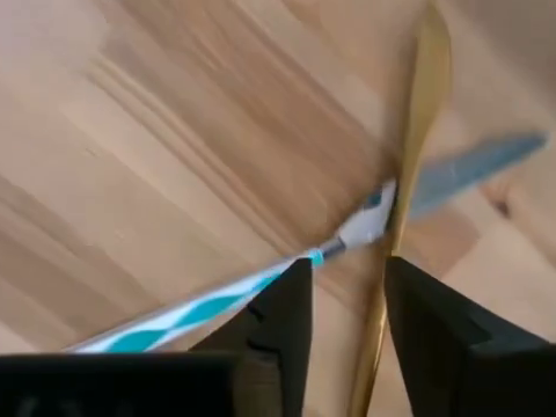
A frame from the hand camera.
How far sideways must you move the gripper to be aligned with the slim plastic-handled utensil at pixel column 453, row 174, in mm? 49 millimeters to the right.
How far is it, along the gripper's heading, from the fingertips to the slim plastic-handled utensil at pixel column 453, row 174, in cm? 6.3 centimeters.
